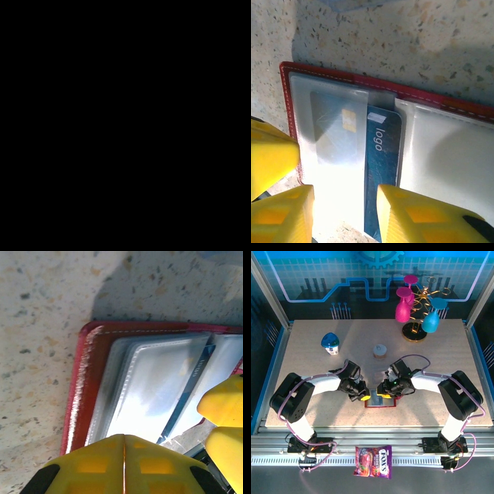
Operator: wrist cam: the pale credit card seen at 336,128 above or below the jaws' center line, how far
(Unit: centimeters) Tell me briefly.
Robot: 1.8 centimeters up.
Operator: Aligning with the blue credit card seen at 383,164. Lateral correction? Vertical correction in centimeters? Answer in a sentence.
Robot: The move is 1.8 centimeters to the right and 1.0 centimeters up.
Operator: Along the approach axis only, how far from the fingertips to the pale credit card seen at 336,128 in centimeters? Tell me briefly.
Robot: 2.9 centimeters along the approach axis.
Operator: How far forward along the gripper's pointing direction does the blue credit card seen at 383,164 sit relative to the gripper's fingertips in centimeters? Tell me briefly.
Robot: 0.9 centimeters forward.
